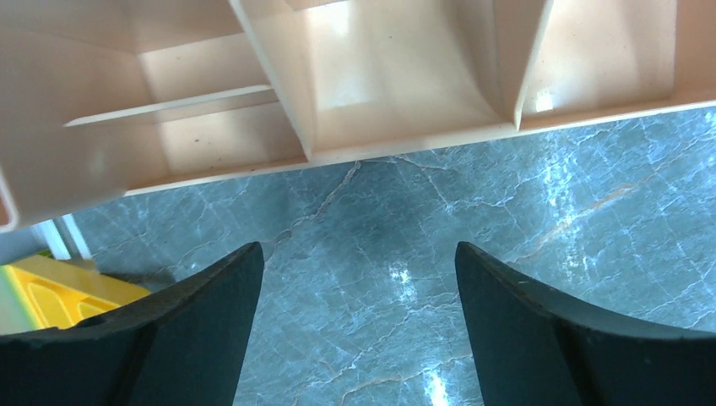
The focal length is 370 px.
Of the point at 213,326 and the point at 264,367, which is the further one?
the point at 264,367

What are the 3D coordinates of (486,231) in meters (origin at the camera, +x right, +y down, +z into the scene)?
(0.063, 0.014, 0.187)

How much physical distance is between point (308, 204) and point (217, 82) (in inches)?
2.96

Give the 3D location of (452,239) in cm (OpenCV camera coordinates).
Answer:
(4.6, 1.8, 19.0)

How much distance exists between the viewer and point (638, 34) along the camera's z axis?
0.160m

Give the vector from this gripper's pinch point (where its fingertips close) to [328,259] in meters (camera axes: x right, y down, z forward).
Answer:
(-0.017, 0.011, 0.049)

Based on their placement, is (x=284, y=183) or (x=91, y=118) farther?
(x=284, y=183)

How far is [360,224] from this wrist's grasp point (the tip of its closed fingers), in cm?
4.4

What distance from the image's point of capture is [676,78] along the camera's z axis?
16.2 cm

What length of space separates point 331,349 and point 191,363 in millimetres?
135

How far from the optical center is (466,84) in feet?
0.548

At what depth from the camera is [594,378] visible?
0.060 m

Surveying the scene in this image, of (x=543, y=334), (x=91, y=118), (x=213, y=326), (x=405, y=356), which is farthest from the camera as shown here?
(x=405, y=356)

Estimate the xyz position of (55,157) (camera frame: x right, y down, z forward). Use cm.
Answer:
(-11.7, -1.8, 13.7)

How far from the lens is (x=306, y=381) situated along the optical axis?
21.9 centimetres

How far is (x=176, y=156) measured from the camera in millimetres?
191

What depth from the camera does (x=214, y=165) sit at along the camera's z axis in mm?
190

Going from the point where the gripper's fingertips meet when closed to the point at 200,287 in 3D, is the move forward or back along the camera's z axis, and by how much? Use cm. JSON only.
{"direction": "back", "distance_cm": 5.3}

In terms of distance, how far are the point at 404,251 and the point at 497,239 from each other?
4.9 centimetres

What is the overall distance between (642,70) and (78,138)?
24.5cm

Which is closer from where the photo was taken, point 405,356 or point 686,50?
point 686,50

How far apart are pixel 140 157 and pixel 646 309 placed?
27.0 cm

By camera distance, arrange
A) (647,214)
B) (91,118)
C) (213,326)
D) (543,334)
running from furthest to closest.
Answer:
(647,214)
(91,118)
(213,326)
(543,334)

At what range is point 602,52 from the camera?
16.2cm

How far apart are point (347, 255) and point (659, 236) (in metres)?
0.157

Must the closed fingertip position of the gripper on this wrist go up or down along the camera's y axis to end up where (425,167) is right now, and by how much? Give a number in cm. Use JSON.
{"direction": "up", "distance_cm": 3.7}

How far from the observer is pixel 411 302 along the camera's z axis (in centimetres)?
20.0
